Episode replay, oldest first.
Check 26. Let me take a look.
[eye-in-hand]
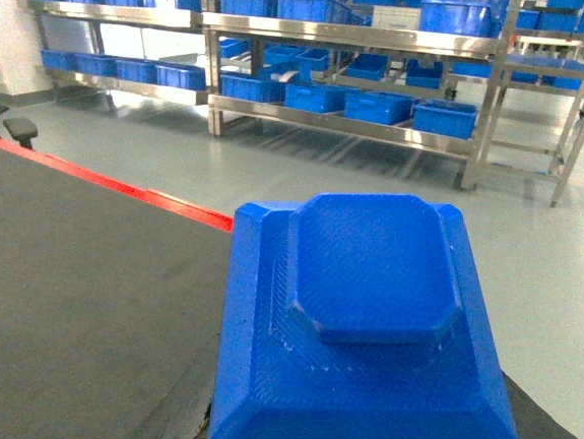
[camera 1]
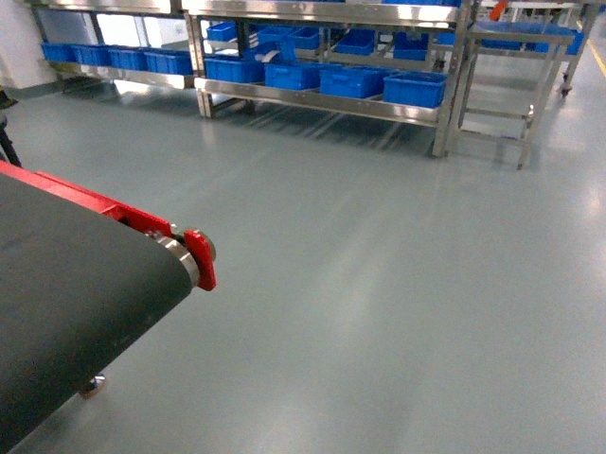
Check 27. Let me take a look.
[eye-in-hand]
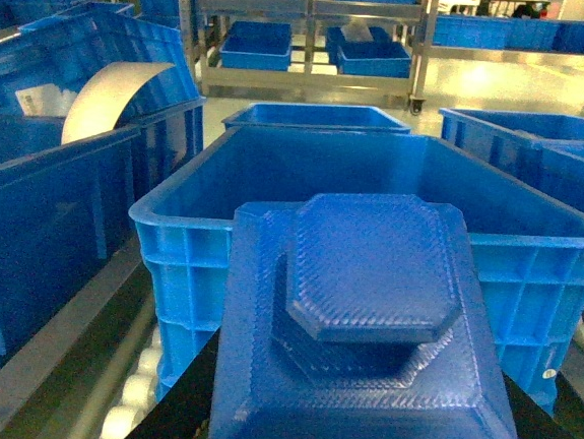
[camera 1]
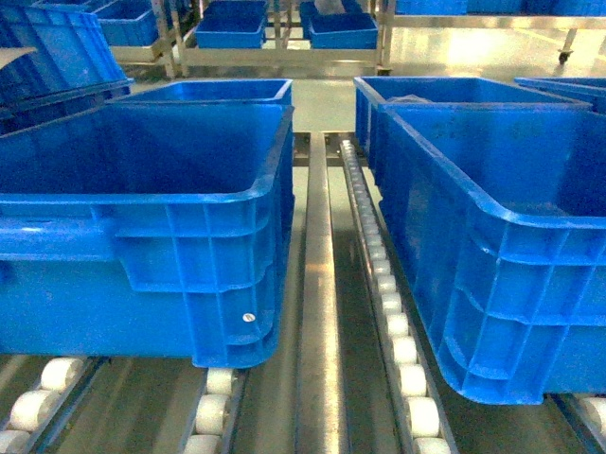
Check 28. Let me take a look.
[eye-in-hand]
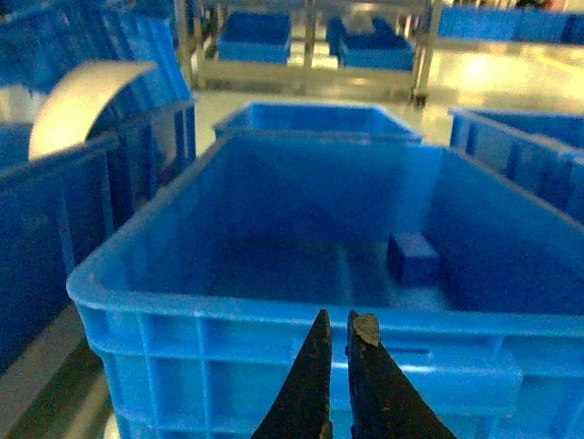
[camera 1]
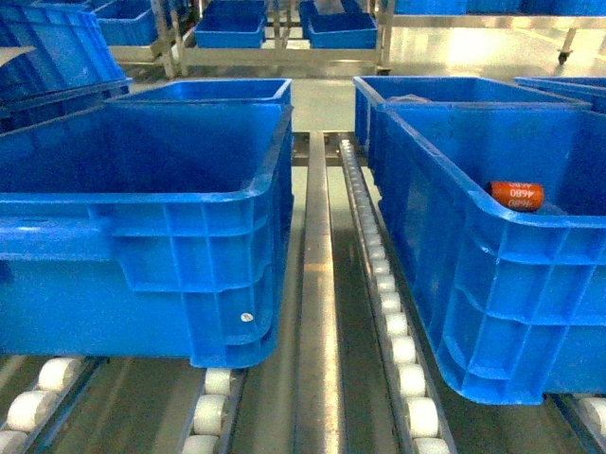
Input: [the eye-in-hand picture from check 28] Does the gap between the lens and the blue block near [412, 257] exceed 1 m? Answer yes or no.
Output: No.
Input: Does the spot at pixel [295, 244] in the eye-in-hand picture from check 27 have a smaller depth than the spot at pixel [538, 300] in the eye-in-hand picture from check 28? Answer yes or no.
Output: Yes.
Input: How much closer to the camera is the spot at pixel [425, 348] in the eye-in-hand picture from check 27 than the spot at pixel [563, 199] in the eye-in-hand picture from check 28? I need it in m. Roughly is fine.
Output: 0.48
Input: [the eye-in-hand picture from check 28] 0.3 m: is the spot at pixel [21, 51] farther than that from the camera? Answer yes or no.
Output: Yes.
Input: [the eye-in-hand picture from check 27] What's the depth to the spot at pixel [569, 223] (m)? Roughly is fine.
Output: 0.29
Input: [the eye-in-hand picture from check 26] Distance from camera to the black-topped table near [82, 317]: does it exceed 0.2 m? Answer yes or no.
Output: Yes.
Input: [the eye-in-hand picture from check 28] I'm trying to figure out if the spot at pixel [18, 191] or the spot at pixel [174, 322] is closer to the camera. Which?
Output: spot at pixel [174, 322]
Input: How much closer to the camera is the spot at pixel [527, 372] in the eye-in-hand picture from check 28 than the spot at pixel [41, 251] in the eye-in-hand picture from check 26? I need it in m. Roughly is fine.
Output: 0.32
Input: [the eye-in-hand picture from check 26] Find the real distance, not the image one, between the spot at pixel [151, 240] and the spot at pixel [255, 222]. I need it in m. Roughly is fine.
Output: 0.49
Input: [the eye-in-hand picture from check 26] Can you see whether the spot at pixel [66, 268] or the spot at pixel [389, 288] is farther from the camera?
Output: spot at pixel [66, 268]
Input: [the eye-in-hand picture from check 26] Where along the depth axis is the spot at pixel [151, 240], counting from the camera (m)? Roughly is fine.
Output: 0.53
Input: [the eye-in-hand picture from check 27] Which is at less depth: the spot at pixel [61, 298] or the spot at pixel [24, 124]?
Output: spot at pixel [61, 298]
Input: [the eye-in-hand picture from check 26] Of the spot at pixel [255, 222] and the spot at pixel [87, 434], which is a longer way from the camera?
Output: spot at pixel [87, 434]
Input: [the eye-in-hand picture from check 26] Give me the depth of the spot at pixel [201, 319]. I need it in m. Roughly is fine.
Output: 0.41
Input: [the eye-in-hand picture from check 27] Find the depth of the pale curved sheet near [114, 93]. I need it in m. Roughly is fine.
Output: 0.57
